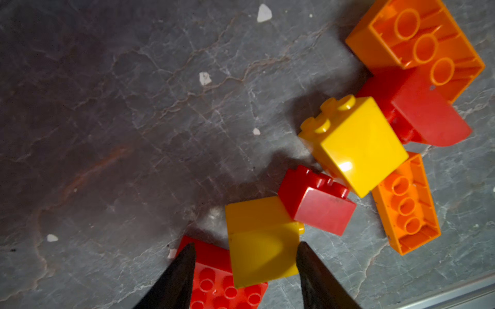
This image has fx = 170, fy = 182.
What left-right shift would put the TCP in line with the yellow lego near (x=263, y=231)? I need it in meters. Right: 0.011m.
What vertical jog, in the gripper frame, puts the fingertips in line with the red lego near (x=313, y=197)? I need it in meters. Up: 0.027m.
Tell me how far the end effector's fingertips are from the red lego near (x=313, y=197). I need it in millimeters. 47mm.
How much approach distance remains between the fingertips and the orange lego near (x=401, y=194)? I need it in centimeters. 3.0cm.
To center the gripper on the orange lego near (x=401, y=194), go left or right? Right.
